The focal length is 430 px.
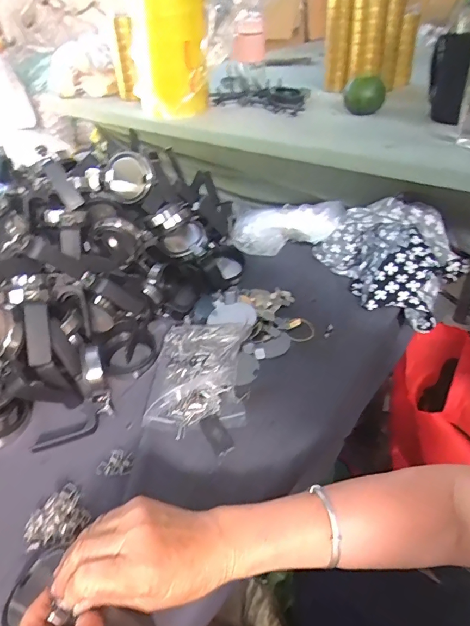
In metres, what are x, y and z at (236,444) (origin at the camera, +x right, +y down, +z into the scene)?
(0.002, 0.141, 0.459)

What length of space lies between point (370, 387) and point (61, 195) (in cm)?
49.1

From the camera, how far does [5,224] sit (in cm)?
53.1

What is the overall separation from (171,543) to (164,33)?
2.655 feet

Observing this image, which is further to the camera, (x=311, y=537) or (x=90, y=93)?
(x=90, y=93)

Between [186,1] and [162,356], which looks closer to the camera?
[162,356]

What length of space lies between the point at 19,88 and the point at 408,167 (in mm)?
2512

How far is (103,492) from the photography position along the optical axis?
0.425 m

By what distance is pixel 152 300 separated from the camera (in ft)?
1.974

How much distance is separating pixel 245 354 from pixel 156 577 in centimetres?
30.9

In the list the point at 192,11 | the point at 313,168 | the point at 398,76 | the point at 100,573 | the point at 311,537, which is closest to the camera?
the point at 100,573

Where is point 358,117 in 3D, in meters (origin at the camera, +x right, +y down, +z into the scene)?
(0.218, -0.346, 0.760)

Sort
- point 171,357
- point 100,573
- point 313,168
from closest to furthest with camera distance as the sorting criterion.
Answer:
point 100,573, point 171,357, point 313,168

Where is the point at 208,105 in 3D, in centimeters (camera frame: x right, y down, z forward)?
(-5.5, -43.1, 89.2)

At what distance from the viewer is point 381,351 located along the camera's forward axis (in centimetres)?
63.2

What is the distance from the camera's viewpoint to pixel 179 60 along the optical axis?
783 mm

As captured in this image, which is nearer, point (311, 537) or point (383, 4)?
point (311, 537)

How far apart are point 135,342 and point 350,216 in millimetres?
403

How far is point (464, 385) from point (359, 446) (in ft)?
1.047

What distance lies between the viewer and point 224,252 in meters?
0.709

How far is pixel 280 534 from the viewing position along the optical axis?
338mm

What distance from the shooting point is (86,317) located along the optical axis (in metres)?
0.547

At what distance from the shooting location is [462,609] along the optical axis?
0.496 m
